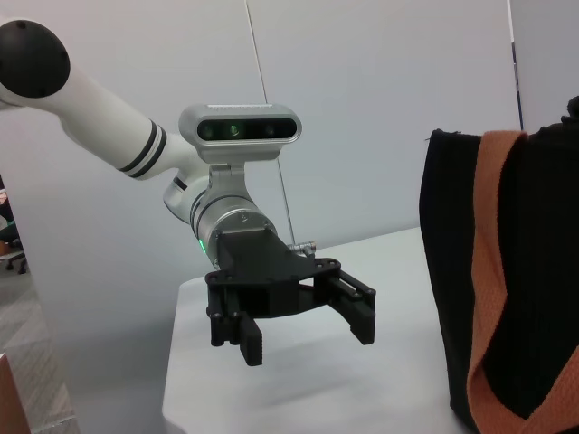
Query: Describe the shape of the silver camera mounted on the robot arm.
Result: A wide bar with rounded ends
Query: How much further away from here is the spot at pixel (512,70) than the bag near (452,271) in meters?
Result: 0.546 m.
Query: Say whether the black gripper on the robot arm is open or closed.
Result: Open
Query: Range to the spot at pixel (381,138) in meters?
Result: 0.870 m.
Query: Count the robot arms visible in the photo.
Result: One
